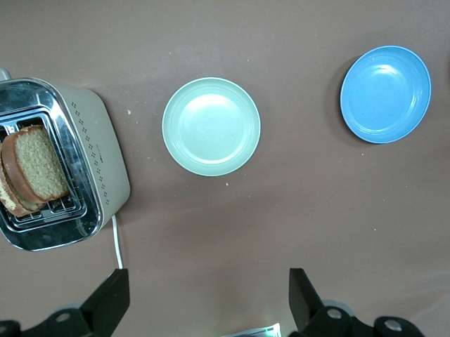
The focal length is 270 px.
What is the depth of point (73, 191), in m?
0.398
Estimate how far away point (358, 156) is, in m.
0.613
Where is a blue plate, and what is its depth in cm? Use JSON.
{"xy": [387, 86], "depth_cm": 57.7}
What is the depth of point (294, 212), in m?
0.629
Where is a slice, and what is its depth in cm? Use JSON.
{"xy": [31, 165], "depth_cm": 35.9}
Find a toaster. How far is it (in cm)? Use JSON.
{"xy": [72, 114], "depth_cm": 39.2}
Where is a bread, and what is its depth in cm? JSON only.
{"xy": [17, 206], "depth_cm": 35.9}
